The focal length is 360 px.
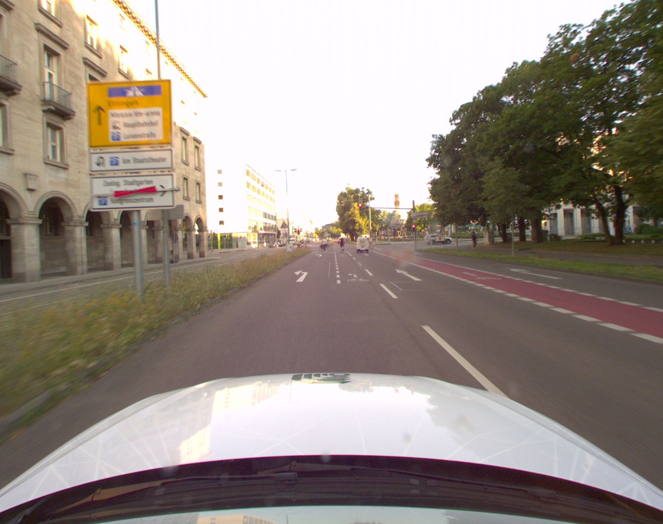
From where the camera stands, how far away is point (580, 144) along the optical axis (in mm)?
20725

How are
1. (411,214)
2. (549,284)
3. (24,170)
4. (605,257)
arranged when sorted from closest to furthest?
(549,284)
(24,170)
(605,257)
(411,214)

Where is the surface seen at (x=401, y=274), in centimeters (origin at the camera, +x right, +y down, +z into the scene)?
(290, 50, 1523)

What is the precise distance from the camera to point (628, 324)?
6390 millimetres

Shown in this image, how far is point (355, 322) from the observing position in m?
6.77

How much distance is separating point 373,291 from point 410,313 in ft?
9.43

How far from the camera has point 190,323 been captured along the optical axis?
6657 millimetres

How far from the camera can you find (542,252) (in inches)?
1047

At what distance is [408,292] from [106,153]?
833 centimetres

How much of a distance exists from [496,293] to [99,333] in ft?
30.0

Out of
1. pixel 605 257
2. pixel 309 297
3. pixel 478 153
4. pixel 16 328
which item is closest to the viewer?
pixel 16 328

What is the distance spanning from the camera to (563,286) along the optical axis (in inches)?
440

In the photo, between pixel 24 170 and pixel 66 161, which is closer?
pixel 24 170

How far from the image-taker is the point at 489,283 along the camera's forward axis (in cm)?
1216

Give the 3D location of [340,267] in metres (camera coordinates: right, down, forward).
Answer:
(0.43, 0.28, 19.21)

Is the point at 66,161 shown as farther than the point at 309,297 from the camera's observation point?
Yes

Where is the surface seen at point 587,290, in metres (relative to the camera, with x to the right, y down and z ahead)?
(7.08, 0.75, 10.34)

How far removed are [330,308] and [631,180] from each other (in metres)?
12.7

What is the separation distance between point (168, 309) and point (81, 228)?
65.5 feet

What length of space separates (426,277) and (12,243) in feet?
66.3

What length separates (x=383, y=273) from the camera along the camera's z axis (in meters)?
15.8

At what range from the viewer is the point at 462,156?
33714mm

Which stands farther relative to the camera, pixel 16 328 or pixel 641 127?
pixel 641 127
